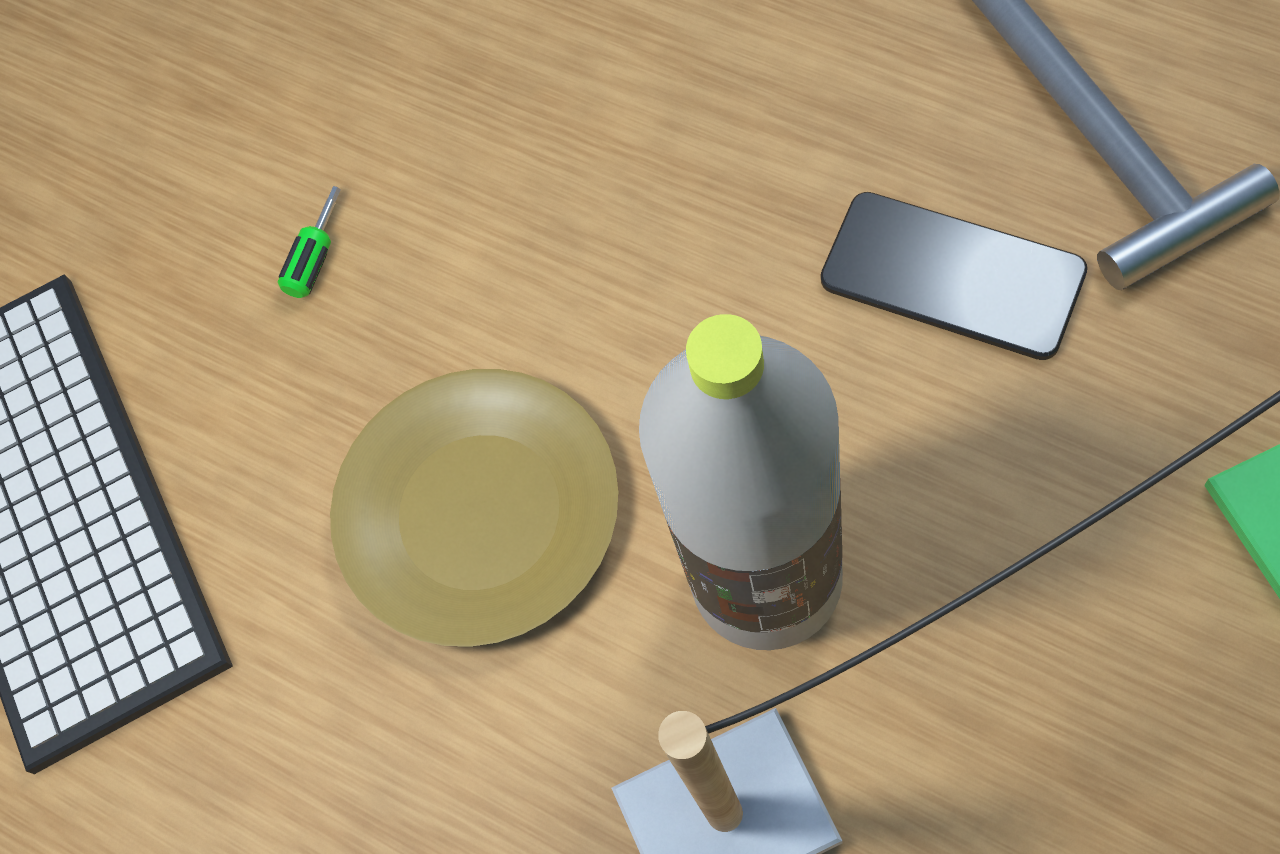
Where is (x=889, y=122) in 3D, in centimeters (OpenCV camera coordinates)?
(16.1, -19.7, 99.3)

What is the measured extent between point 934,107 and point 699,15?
17.5cm

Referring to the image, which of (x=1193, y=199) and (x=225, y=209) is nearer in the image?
(x=1193, y=199)

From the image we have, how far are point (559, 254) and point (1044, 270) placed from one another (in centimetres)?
30.3

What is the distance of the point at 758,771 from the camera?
2.732 feet

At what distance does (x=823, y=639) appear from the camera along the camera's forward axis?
0.87 m

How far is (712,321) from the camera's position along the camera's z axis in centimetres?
60.9

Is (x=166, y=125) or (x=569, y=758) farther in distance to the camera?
(x=166, y=125)

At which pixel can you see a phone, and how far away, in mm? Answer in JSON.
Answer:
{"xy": [955, 275], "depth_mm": 937}

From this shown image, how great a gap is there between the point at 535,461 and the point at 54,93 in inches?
18.32

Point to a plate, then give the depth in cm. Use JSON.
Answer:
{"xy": [474, 507], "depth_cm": 92.5}

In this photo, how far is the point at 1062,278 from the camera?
92.7 cm

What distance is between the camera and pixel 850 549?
34.98 inches

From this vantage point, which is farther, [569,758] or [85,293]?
[85,293]

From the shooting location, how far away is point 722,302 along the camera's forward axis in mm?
960

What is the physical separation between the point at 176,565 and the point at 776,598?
0.38m

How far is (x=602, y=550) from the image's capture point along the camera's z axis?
2.912 feet

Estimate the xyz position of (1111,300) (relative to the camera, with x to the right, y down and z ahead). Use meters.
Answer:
(0.284, -0.076, 0.926)

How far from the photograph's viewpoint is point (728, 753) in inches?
33.01
